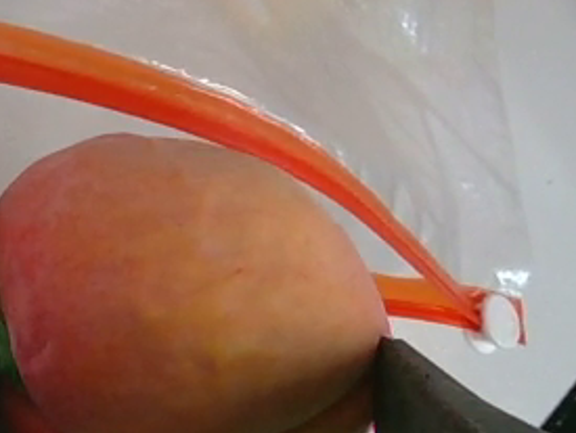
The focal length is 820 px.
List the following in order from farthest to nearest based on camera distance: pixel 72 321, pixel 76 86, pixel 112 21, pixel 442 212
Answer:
pixel 442 212
pixel 112 21
pixel 76 86
pixel 72 321

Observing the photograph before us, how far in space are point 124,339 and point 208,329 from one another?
0.012 m

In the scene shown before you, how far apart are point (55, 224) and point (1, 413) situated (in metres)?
0.034

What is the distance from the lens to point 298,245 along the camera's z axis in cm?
12.3

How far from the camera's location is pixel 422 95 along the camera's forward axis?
0.303m

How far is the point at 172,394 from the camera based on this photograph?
4.30 inches

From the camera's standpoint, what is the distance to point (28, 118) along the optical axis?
221 mm

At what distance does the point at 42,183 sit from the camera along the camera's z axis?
123mm

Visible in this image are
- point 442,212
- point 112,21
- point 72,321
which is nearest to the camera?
point 72,321

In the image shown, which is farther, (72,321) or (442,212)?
(442,212)

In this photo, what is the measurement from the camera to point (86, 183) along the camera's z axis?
4.74 inches

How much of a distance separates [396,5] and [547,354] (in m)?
0.142

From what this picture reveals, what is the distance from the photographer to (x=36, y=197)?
0.398ft

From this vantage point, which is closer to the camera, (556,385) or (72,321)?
(72,321)

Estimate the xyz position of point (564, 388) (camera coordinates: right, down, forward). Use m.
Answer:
(0.104, 0.066, 0.319)

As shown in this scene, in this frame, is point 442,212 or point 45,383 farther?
point 442,212

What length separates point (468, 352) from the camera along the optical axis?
295 mm

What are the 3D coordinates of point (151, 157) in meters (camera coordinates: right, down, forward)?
(-0.021, -0.009, 0.125)

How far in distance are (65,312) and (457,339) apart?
0.208 meters

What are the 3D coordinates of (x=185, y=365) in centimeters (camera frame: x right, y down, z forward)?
(-1.4, 2.0, 10.9)

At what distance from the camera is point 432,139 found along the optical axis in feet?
0.994

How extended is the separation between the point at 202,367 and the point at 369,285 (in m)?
0.037
